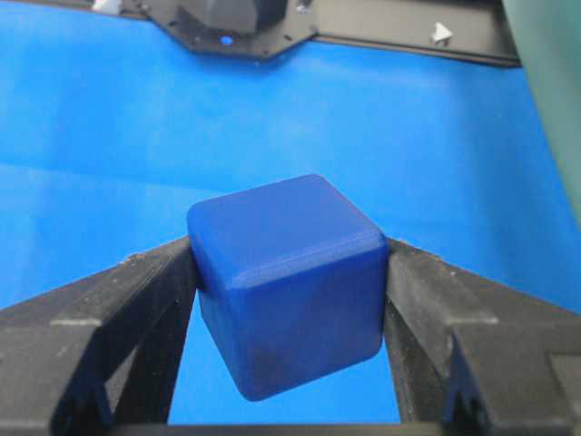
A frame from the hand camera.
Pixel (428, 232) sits 55.3 cm from the camera.
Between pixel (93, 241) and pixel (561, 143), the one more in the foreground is pixel (93, 241).
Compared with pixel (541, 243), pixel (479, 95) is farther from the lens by 10.9 cm.
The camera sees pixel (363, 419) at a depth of 44.0 cm.
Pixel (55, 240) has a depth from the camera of 48.1 cm.
